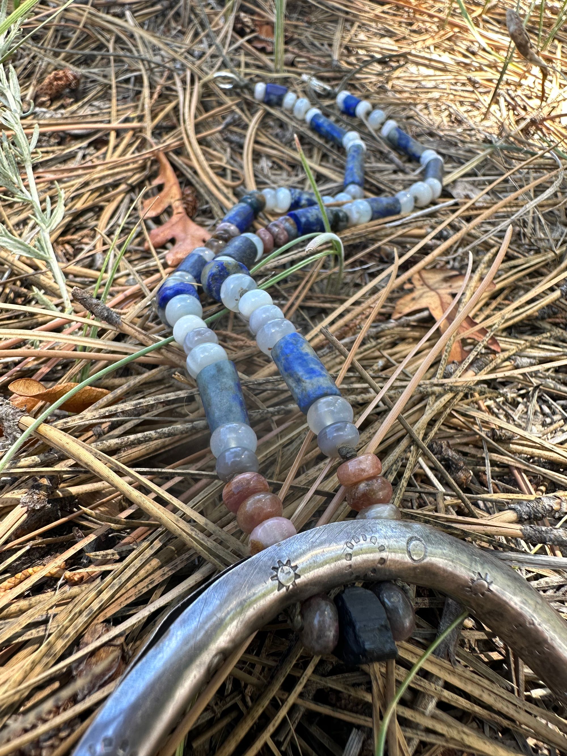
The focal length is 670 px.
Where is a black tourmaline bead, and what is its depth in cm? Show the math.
Location: (363, 628)
Edges: (353, 586), (370, 661)
Span in the image = sqrt((370 - 353)^2 + (661 - 586)^2) = 77 px
Actual span: about 1.0 cm
Depth = focal length * actual span / span in the image = 670 * 1.0 / 77 = 8.7 cm
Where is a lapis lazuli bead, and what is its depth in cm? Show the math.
Location: (302, 370)
Edges: (282, 338), (320, 398)
Span in the image = sqrt((320 - 282)^2 + (398 - 338)^2) = 71 px
Actual span: about 1.2 cm
Depth = focal length * actual span / span in the image = 670 * 1.2 / 71 = 11.3 cm
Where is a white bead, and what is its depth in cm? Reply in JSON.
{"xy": [329, 413], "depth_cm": 11.1}
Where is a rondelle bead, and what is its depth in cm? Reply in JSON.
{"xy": [319, 624], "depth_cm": 8.8}
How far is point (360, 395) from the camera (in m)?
0.126
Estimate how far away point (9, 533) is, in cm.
10.0
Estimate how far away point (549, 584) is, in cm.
10.1
